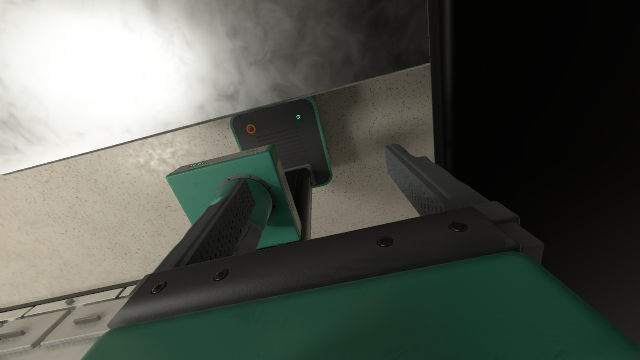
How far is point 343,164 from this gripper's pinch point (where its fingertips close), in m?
1.408

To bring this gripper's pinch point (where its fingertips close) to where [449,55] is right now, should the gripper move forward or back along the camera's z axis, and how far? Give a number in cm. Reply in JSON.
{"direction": "back", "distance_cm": 2.6}

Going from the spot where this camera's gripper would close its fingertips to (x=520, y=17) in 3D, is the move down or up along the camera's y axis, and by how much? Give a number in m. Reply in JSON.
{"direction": "up", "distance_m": 0.103}

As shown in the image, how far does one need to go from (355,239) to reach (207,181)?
62.7 cm

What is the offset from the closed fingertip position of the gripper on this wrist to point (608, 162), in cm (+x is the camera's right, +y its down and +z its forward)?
(24.1, -1.2, 0.6)

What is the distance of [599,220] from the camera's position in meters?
0.215

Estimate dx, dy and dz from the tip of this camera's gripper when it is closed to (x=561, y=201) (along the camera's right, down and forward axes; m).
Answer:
(0.217, 0.022, 0.021)

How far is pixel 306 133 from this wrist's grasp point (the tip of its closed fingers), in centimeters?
108.2

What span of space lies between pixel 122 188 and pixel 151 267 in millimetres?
723

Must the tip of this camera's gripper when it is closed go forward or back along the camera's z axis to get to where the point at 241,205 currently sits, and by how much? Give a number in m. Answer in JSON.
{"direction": "back", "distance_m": 0.019}

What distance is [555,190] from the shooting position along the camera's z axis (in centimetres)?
20.2

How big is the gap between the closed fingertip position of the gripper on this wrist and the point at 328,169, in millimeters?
1138

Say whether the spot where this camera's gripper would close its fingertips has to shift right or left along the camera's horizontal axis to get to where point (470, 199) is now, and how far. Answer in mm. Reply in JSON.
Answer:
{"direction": "right", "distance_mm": 62}

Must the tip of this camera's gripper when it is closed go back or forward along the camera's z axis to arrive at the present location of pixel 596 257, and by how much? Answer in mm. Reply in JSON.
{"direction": "forward", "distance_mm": 48}

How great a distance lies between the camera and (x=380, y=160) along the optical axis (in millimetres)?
1574

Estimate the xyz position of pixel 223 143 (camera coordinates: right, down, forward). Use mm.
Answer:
(-628, -237, 1508)

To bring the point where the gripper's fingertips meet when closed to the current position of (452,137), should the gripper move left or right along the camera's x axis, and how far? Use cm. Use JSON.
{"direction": "right", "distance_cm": 10.7}

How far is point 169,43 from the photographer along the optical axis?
0.522 m

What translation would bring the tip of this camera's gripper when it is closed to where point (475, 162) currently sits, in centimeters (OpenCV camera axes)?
(13.0, -1.1, 0.4)

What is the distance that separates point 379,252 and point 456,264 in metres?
0.018
